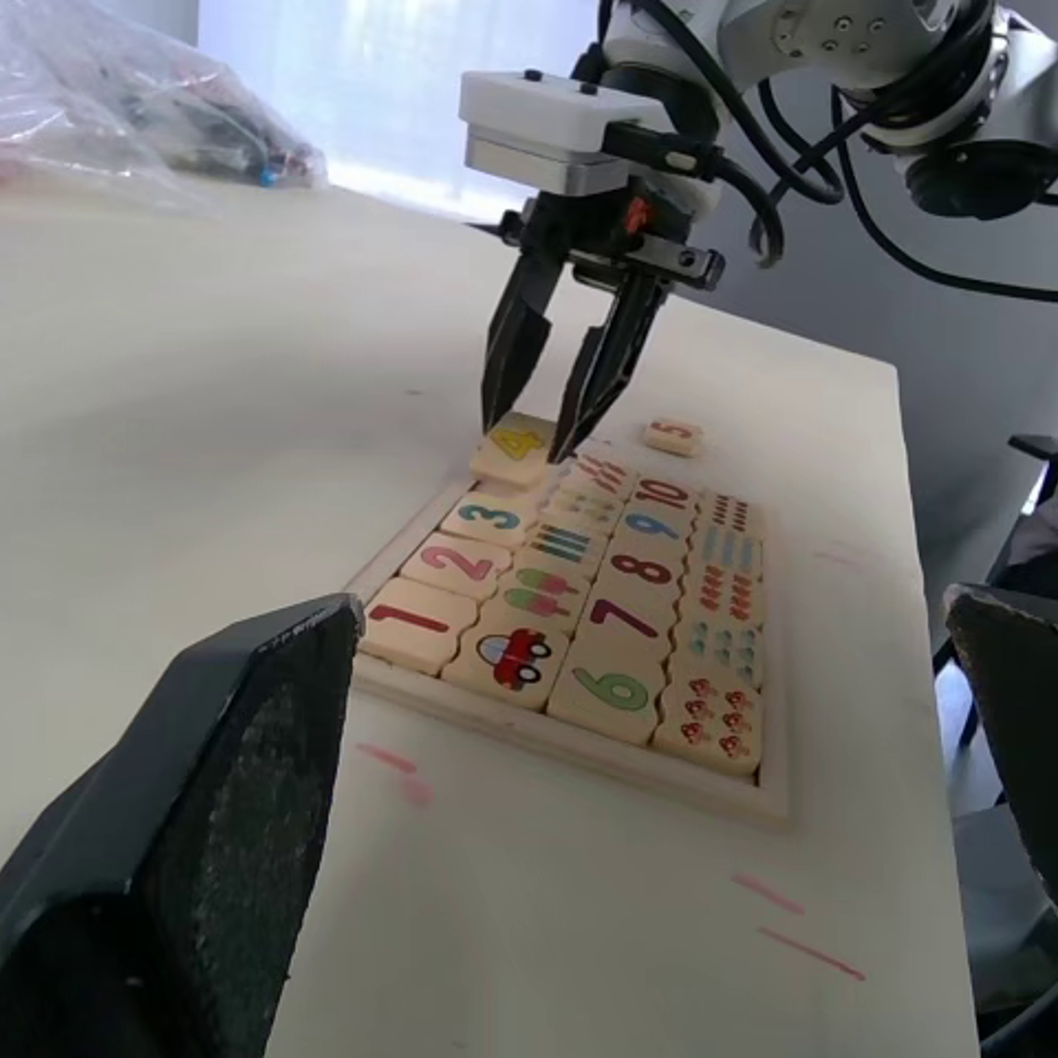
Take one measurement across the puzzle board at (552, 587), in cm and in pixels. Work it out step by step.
Actual size: about 12.9 cm
Edges: (399, 536), (781, 665)
Size in the image = sqrt((781 - 399)^2 + (665 - 536)^2) = 403 px
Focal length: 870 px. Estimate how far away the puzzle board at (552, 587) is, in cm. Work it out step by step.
Distance = focal length * actual size / size in the image = 870 * 12.9 / 403 = 27.8 cm
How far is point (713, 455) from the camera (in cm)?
45.2
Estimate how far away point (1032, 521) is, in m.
1.105
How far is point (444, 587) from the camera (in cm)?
25.9
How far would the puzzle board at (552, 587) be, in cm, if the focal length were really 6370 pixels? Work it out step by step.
Distance = focal length * actual size / size in the image = 6370 * 12.9 / 403 = 203.9 cm
